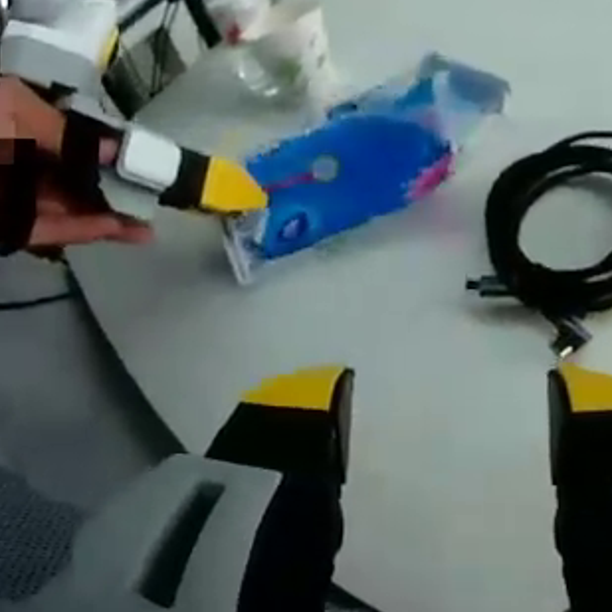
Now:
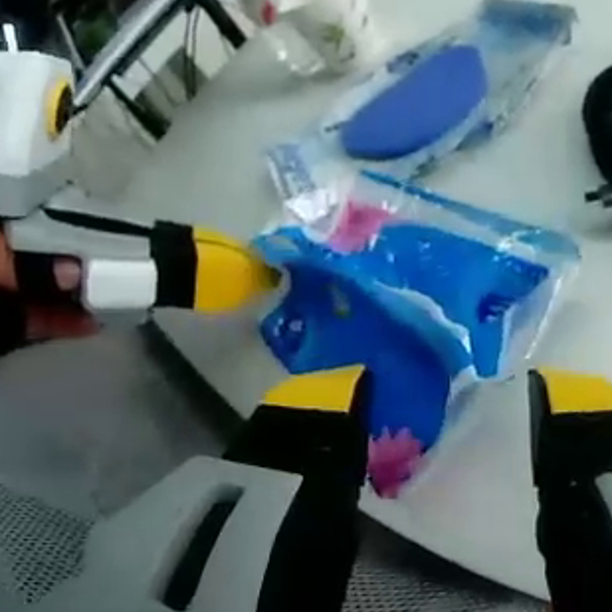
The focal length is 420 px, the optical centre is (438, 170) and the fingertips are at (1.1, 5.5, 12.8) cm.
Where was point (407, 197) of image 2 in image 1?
[312, 252]
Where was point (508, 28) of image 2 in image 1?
[442, 91]
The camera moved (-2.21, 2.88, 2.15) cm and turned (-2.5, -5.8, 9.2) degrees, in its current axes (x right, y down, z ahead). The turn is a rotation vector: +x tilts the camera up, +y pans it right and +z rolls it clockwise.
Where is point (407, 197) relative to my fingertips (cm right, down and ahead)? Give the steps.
Match in image 1: (312, 252)
Lens distortion: too large to triangulate
Depth ≈ 19.0 cm
Right of the camera = (x - centre x) · depth / focal length = (407 - 438) · 19.0 / 420 = -1.4 cm
Down from the camera = (y - centre y) · depth / focal length = (197 - 170) · 19.0 / 420 = 1.2 cm
Offset = (right, down, depth) - fingertips = (-1.4, 1.2, 19.0) - (1.1, 5.5, 12.8) = (-2.5, -4.3, 6.2) cm
If I closed now, would that point be between the fingertips? no
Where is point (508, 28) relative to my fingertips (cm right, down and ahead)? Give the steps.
Match in image 1: (442, 91)
Lens distortion: too large to triangulate
Depth ≈ 28.1 cm
Right of the camera ≈ 4.9 cm
Down from the camera ≈ -10.0 cm
Offset = (right, down, depth) - fingertips = (4.9, -10.0, 28.1) - (1.1, 5.5, 12.8) = (3.8, -15.5, 15.3) cm
If I closed now, would that point be between the fingertips? no
